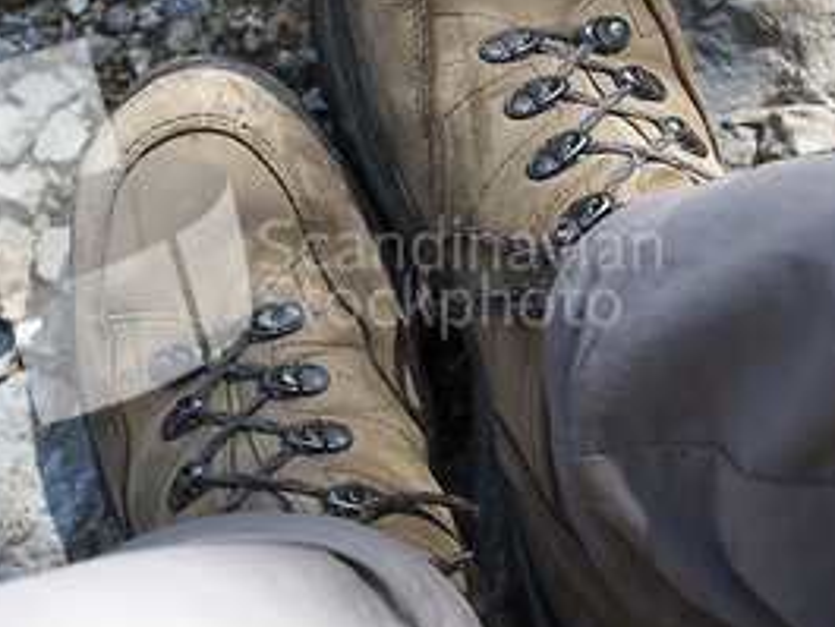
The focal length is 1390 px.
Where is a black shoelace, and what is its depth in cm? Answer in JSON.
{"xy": [288, 436], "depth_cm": 45.3}
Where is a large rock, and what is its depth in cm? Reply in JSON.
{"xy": [14, 493], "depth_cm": 48.5}
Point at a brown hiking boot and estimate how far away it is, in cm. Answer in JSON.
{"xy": [502, 146], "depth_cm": 46.4}
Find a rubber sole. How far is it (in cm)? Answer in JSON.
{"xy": [411, 225], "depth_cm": 49.3}
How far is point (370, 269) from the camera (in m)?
0.50
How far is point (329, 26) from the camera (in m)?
0.49
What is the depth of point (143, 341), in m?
0.48
